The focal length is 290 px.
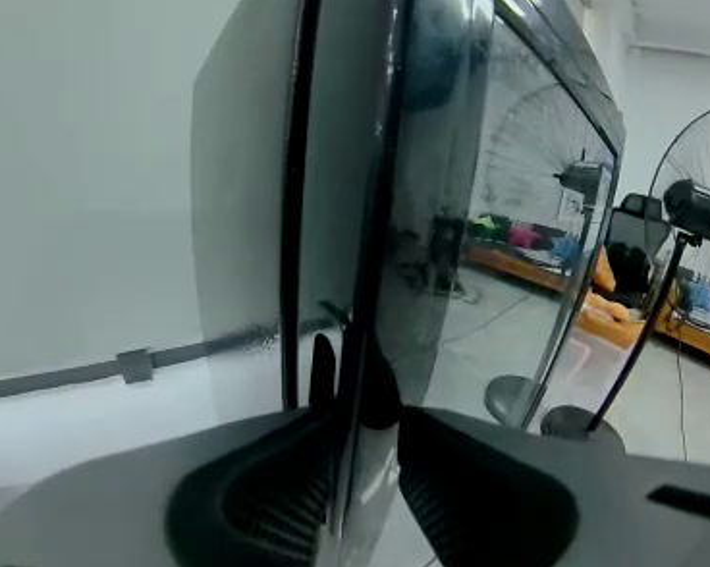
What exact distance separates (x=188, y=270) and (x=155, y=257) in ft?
0.262

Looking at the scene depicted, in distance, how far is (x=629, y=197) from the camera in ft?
5.288

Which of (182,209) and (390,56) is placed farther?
(182,209)

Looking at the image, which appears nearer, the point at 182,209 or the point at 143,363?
the point at 182,209

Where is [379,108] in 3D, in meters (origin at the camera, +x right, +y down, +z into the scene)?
(0.006, -0.041, 0.062)

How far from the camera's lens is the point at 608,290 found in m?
1.493

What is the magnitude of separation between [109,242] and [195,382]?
0.409 metres

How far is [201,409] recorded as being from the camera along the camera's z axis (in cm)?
63.2

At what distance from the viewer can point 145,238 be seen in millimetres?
523

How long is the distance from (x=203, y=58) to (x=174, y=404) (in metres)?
0.759

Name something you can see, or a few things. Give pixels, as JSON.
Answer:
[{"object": "fridge door", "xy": [492, 170]}, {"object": "fan", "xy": [695, 209]}]

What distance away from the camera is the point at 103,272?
0.492m

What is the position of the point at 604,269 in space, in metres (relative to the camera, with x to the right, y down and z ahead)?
(1.626, -0.079, 1.534)

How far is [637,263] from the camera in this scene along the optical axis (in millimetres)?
1593

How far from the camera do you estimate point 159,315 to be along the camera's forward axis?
0.617 meters

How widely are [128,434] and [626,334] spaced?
6.723 feet

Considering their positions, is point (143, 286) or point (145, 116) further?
point (143, 286)

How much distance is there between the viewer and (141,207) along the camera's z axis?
0.493 m
